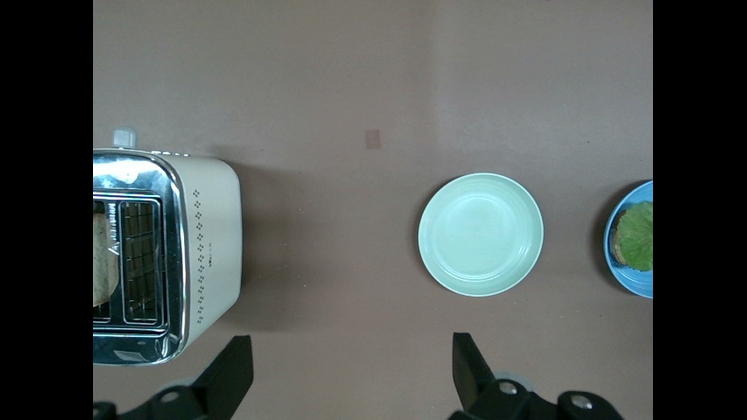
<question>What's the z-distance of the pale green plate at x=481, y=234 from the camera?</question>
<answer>Approximately 21.7 inches.</answer>
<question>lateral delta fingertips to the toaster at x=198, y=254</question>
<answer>8.0 inches to the left.</answer>
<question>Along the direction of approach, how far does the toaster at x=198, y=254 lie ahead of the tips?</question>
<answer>Approximately 9.4 inches.</answer>
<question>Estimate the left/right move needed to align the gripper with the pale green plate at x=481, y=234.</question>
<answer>7.1 inches to the right.</answer>
